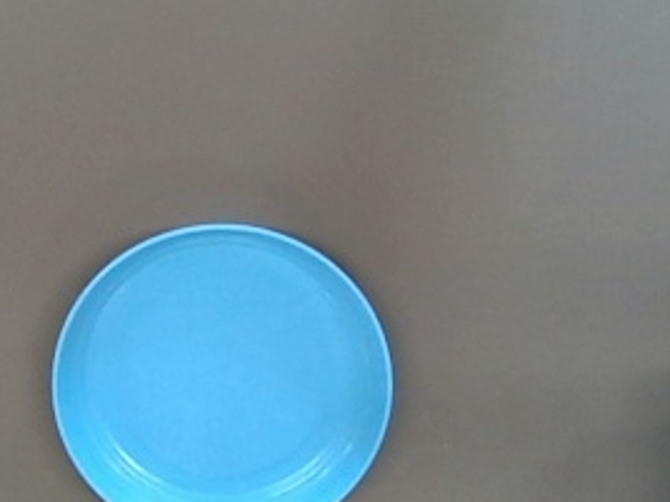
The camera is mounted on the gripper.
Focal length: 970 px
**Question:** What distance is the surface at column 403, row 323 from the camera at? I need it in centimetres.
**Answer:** 59.2 cm

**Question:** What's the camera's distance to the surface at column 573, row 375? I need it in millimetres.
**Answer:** 610 mm

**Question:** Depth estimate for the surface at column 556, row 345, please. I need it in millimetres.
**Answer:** 605 mm

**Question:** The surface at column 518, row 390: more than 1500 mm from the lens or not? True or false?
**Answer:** false

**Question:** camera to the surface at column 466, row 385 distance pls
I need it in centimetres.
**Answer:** 60.4 cm

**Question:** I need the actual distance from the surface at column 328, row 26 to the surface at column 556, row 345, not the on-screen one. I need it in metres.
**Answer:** 0.234 m

